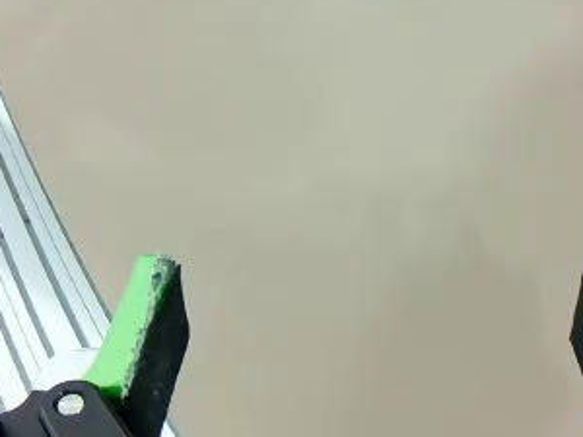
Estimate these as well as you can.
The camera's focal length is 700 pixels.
From where the picture was taken, the spot at pixel 138,364 is about 0.11 metres away.
The spot at pixel 230,284 appears at a camera distance of 0.40 metres.
The range from the camera to the spot at pixel 16,0 is 0.60 metres.
In the comparison between the spot at pixel 376,210 and the spot at pixel 84,133, the closer to the camera is the spot at pixel 376,210.
The spot at pixel 469,373 lies at roughly 0.34 metres from the camera.
The z-distance from the camera to the spot at pixel 259,329 is 0.38 metres.
The spot at pixel 230,284 lies at a distance from the spot at pixel 84,133 of about 0.17 metres.
Taking depth into account, the spot at pixel 469,373 and the spot at pixel 376,210 are 0.11 metres apart.
